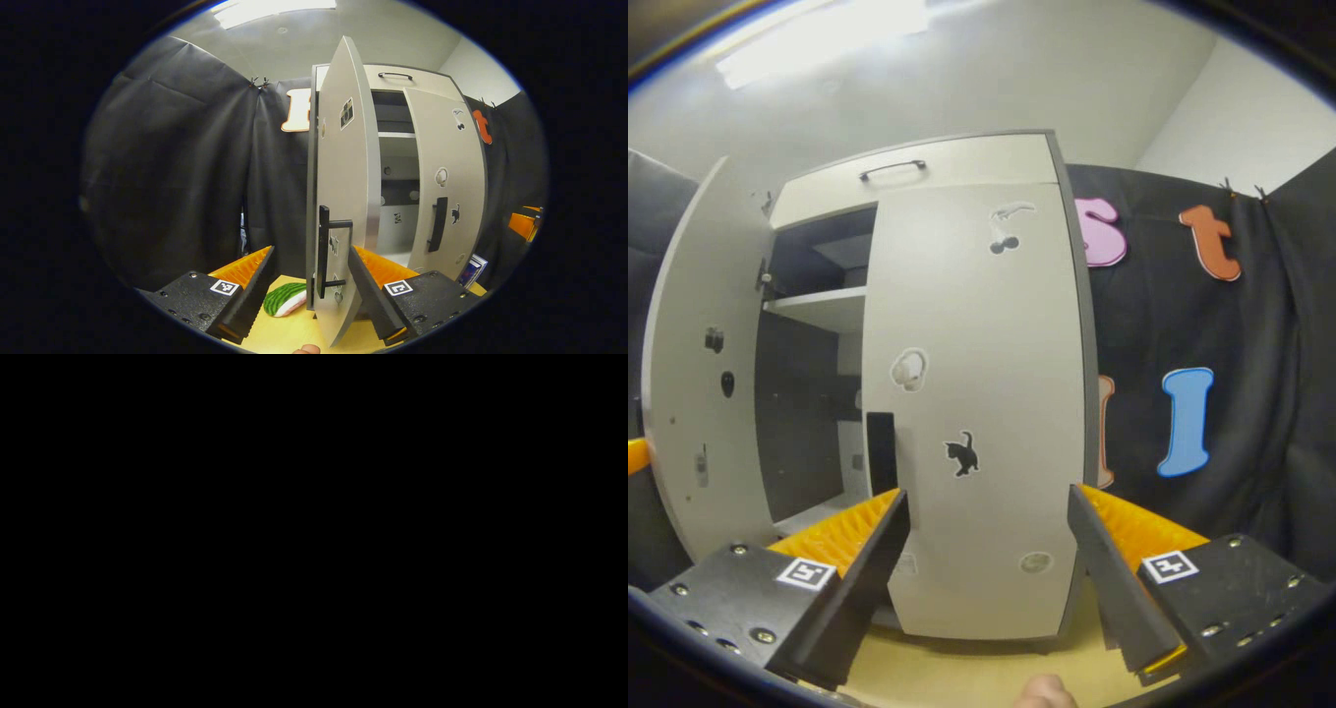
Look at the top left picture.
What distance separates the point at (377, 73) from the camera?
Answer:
~370mm
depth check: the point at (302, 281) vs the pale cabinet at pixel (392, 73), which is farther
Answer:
the point at (302, 281)
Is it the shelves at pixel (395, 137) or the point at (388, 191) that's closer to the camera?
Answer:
the shelves at pixel (395, 137)
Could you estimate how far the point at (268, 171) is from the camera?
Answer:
~736mm
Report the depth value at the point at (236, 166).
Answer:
~647mm
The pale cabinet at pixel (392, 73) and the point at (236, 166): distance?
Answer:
~749mm
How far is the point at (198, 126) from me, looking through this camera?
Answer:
~413mm
